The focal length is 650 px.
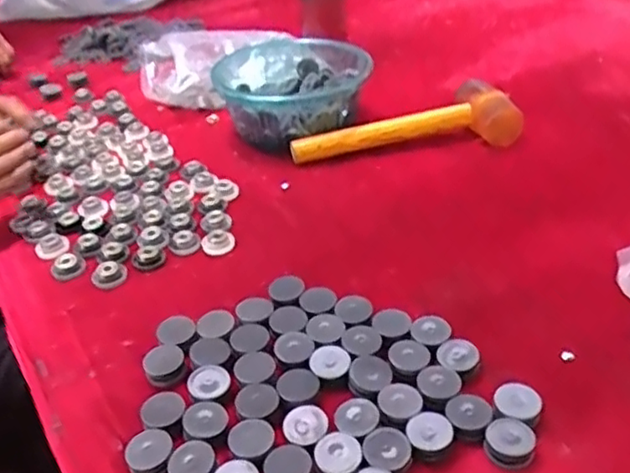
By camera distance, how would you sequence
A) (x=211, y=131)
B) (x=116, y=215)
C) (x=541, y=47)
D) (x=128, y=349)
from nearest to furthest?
(x=128, y=349) → (x=116, y=215) → (x=211, y=131) → (x=541, y=47)

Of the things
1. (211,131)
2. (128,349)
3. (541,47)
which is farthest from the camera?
(541,47)

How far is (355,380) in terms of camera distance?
510mm

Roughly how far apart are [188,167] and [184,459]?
1.404 ft

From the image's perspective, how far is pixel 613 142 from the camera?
0.820 m

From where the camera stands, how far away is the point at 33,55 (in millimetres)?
1099

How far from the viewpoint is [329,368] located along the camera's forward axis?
51.9 cm

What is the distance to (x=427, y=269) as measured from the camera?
0.619 m

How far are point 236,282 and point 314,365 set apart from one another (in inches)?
5.49

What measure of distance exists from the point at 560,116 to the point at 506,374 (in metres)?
0.489

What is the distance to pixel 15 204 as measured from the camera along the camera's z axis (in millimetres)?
737

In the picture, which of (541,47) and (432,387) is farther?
(541,47)

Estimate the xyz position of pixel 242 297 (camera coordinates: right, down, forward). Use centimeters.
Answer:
(-6.8, 5.7, 60.8)

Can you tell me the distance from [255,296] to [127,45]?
81.5 cm

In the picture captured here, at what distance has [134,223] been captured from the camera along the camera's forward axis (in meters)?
0.710

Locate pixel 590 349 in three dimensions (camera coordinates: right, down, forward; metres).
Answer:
(0.229, 0.094, 0.540)

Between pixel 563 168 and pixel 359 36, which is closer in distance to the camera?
pixel 563 168

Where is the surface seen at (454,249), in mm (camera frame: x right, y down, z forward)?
(137, 13, 639)

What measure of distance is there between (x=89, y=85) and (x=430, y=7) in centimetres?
69.3

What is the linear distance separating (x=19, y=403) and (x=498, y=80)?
78.0cm

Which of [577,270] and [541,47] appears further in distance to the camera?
[541,47]

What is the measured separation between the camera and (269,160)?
2.718ft

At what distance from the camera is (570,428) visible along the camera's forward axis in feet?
1.557
